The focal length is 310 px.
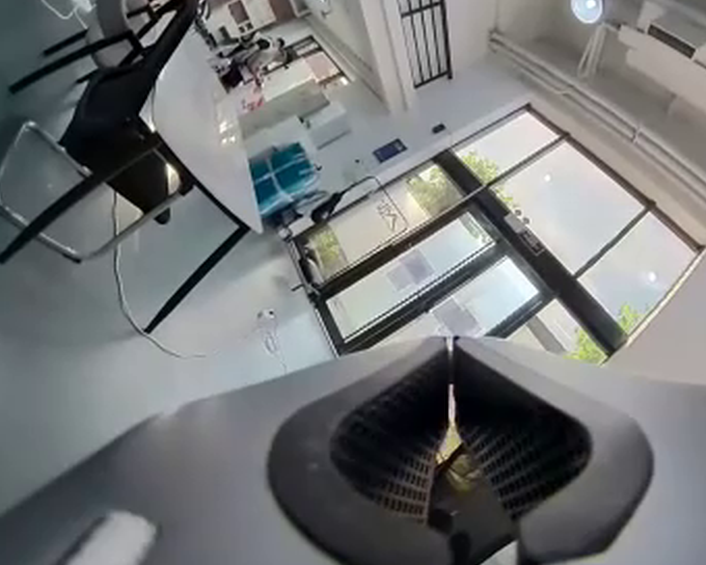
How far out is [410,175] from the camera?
4.302 m

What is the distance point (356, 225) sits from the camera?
433.3 cm

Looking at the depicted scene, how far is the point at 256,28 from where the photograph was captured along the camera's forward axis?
6.243 meters

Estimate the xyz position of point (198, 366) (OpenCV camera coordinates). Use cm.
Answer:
(-185.3, 105.1, 392.5)

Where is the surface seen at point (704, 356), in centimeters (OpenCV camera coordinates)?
(341.3, 110.1, 206.5)

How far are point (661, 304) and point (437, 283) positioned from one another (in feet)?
8.460

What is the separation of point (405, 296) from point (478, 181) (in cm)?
182.3

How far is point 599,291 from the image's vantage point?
9.476ft

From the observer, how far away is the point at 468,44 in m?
3.954

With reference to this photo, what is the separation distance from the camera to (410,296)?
3.743 meters

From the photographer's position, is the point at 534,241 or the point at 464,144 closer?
the point at 534,241

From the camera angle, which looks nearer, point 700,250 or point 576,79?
point 700,250

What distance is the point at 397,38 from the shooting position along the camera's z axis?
327.5 centimetres

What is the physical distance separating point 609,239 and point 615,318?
100.0 cm

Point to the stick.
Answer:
[451,385]

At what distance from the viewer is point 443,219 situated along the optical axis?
3.843 meters

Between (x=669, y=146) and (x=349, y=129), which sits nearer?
(x=669, y=146)

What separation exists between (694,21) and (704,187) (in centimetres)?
205.1
